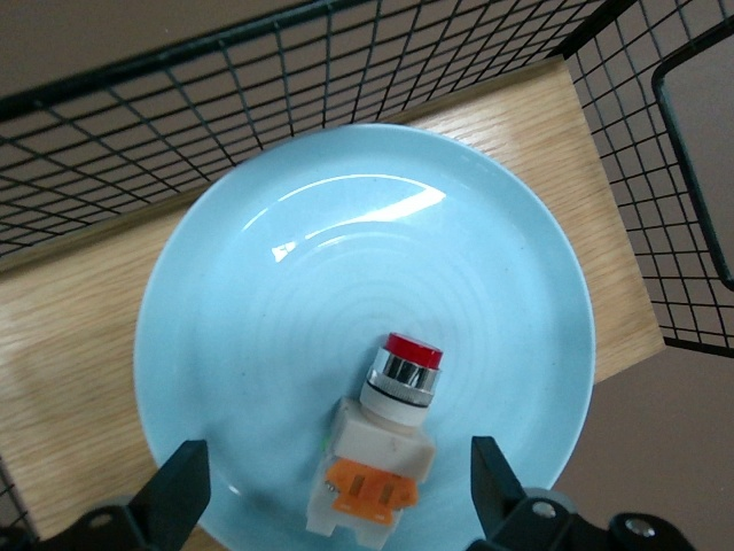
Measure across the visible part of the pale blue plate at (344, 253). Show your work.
Physical size ≈ 18.0 cm
Opposite edges: (134, 338), (594, 338)
Size in the image = 594 - 134 = 460 px
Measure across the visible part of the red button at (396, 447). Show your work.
Physical size ≈ 3.8 cm
Opposite edges: (332, 426), (433, 460)
Size in the image = √((433 - 332)² + (460 - 426)²) = 107 px
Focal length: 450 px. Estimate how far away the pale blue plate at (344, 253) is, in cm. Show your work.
Distance from the camera = focal length · physical size / size in the image = 450 · 18.0 / 460 = 17.6 cm
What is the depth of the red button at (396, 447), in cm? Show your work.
Distance from the camera = focal length · physical size / size in the image = 450 · 3.8 / 107 = 16.0 cm
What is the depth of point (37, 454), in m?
0.179
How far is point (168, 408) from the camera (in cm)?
16.4
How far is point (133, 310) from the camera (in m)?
0.186
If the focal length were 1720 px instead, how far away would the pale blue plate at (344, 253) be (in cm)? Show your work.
Distance from the camera = focal length · physical size / size in the image = 1720 · 18.0 / 460 = 67.3 cm
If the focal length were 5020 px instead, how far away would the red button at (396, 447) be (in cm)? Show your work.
Distance from the camera = focal length · physical size / size in the image = 5020 · 3.8 / 107 = 178.3 cm
